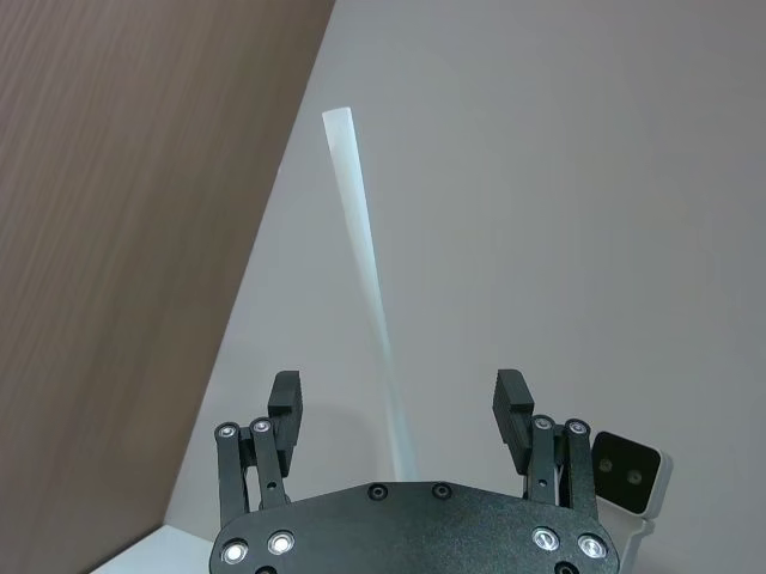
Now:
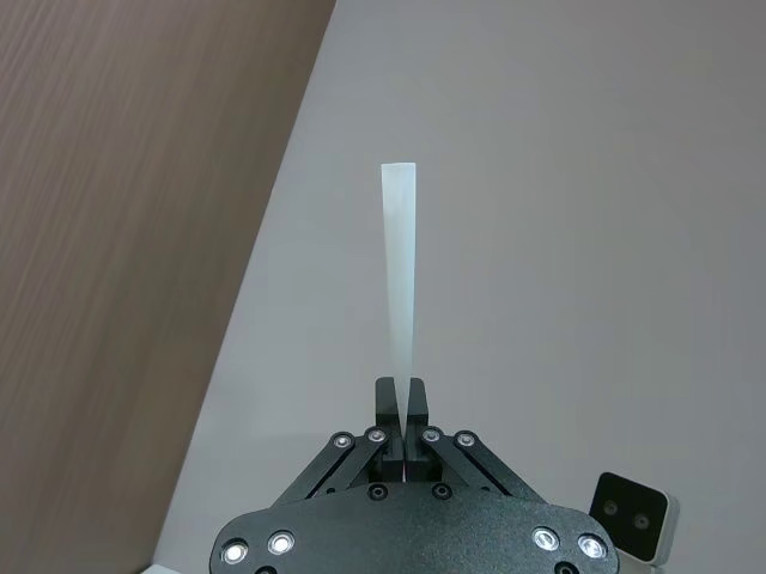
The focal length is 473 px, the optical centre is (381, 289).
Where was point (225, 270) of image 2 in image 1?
[234, 243]
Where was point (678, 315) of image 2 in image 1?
[682, 291]
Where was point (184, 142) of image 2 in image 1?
[194, 112]
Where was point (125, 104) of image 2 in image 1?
[135, 71]
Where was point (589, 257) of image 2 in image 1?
[595, 233]
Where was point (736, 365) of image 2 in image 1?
[738, 341]
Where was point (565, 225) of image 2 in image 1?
[572, 201]
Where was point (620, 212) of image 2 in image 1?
[627, 188]
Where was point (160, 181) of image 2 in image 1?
[171, 150]
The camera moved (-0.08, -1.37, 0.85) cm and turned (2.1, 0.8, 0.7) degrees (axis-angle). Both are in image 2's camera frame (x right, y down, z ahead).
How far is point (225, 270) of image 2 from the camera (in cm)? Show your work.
In image 1: (234, 243)
Lens distortion: small
With the camera's turn undone = (234, 243) rotated by (-2.1, -0.8, -0.7) degrees = (227, 262)
Parallax in y = 262 - 270 = -8 px, too small to triangulate
Depth by eye ≈ 69.4 cm
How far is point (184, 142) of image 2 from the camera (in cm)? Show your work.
In image 1: (194, 112)
Lens distortion: small
With the camera's turn undone = (194, 112) rotated by (-2.1, -0.8, -0.7) degrees = (187, 133)
Parallax in y = 133 - 142 = -9 px, too small to triangulate
Depth by eye ≈ 52.3 cm
